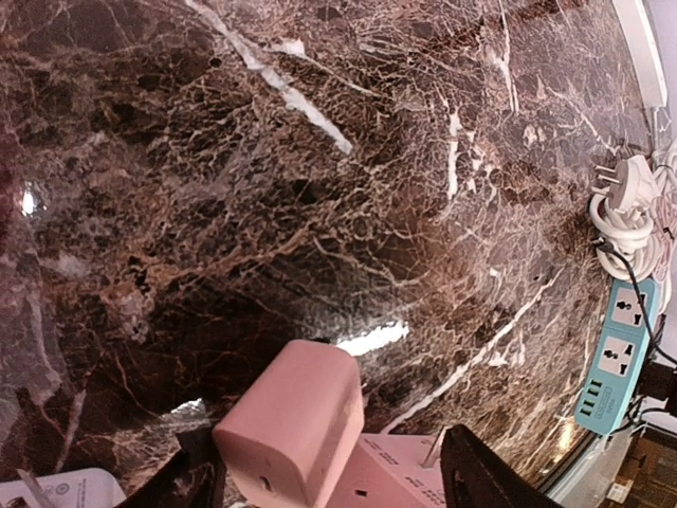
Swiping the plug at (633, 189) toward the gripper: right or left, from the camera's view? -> Left.
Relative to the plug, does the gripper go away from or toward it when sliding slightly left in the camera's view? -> Away from.
